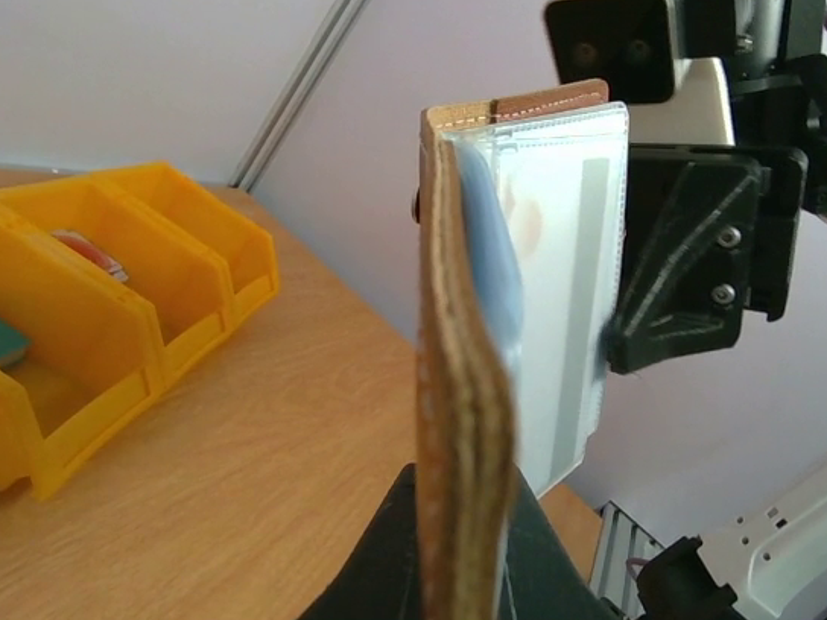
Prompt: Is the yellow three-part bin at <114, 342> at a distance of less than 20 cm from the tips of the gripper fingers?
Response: No

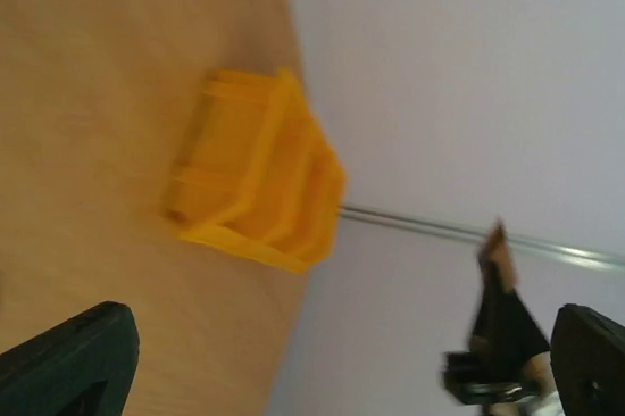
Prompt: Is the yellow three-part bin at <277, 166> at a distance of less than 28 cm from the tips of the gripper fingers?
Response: No

